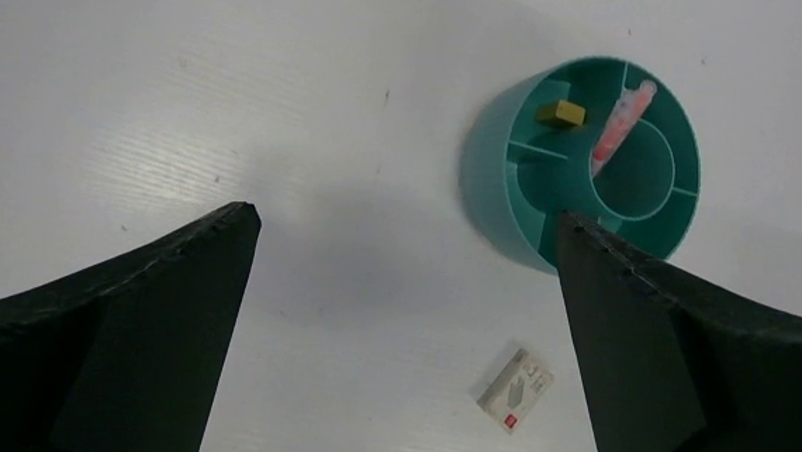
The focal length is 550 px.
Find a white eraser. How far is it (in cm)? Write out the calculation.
Position in the image: (524, 380)
Edges: (493, 419), (539, 361)
Size in the image = √((539 − 493)² + (419 − 361)²) = 74 px
Real size ≈ 5.4 cm
Depth = focal length × real size / size in the image = 550 × 5.4 / 74 = 40.1 cm
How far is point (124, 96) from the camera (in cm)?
36.0
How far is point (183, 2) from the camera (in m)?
0.38
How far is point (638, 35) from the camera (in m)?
0.48
